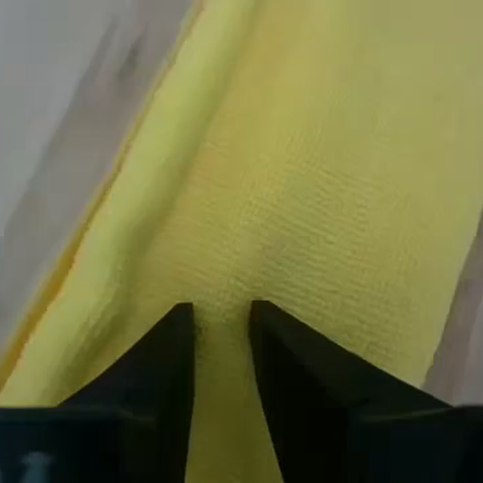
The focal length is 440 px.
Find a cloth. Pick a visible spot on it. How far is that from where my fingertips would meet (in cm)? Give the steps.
Where the fingertips would meet: at (219, 321), depth ≈ 11.0 cm
Cloth: at (293, 196), depth ≈ 11.7 cm
Forward = object depth - fingertip depth = 11.7 - 11.0 = 0.7 cm
Right of the fingertips ≈ 2.1 cm
Down from the fingertips ≈ -3.2 cm
Straight-line distance = √(forward² + right² + down²) = √(0.7² + 2.1² + (-3.2)²) = 3.9 cm
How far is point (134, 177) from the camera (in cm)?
11.4
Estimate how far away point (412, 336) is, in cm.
11.4
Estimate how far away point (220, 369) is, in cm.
10.9
